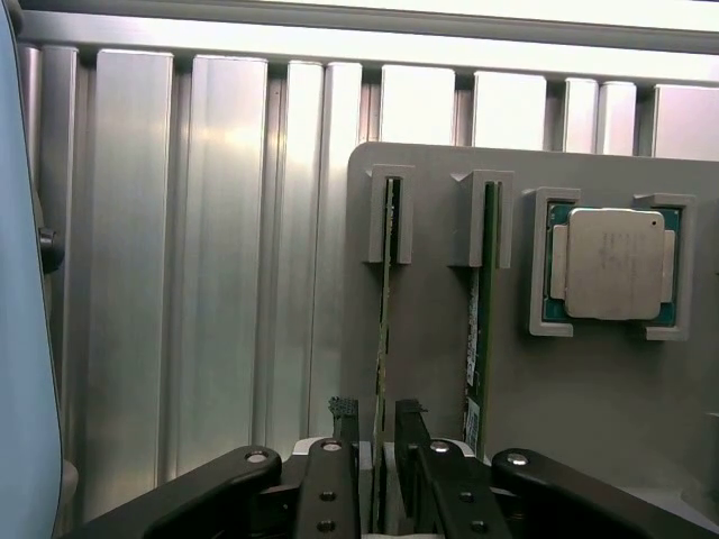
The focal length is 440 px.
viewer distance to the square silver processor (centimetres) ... 17.0
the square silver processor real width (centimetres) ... 3.8
